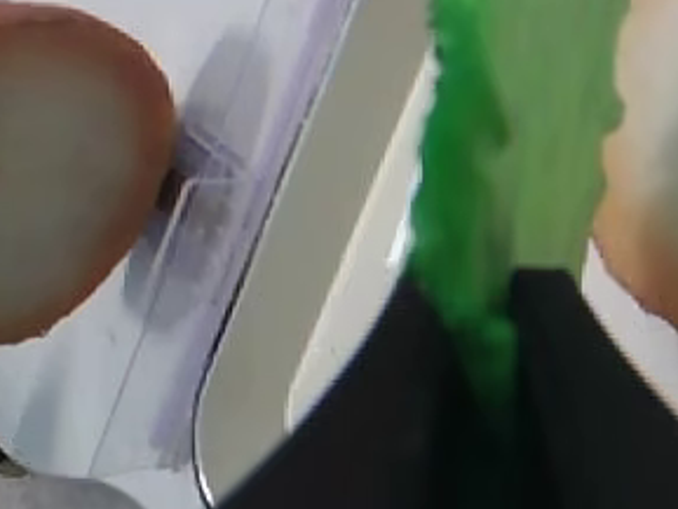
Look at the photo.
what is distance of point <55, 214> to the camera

30.9cm.

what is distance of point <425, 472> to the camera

8.2cm.

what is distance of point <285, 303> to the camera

30.2cm.

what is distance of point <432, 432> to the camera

8.8cm.

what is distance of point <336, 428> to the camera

8.8cm.

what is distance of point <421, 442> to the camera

8.6cm.

